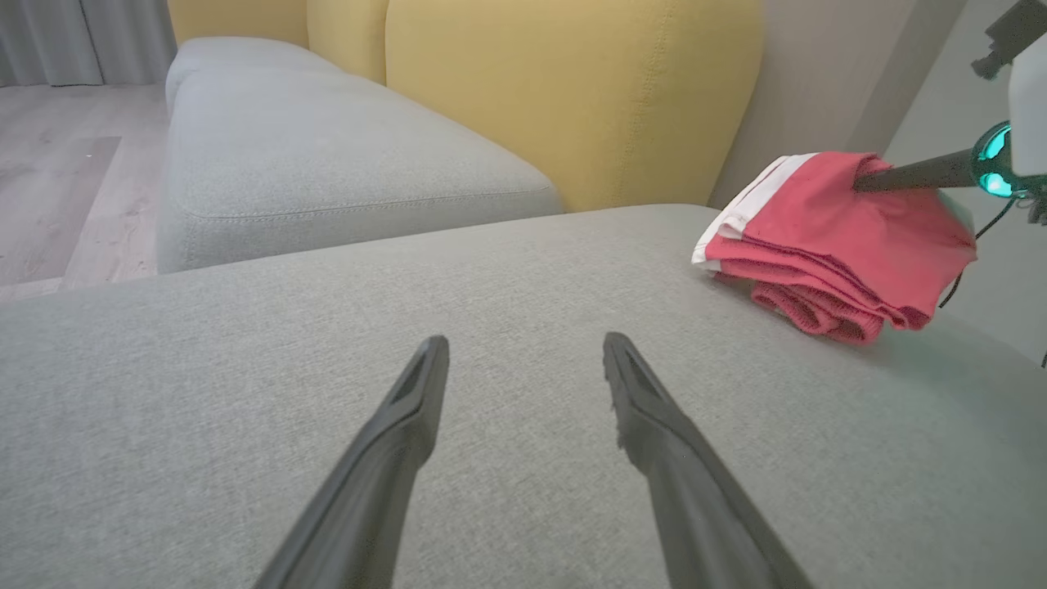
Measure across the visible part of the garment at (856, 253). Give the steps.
Real span ≈ 15.3 cm
Edge pixels: (748, 185), (937, 303)
Span in the image = √((937 − 748)² + (303 − 185)²) = 223 px
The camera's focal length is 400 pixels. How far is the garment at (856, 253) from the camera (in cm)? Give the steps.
Distance from the camera = focal length × real span / span in the image = 400 × 15.3 / 223 = 27.4 cm
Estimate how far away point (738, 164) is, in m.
0.780
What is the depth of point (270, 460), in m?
0.155
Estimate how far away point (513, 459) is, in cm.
17.2
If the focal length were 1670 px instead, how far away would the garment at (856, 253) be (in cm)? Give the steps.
Distance from the camera = focal length × real span / span in the image = 1670 × 15.3 / 223 = 114.6 cm
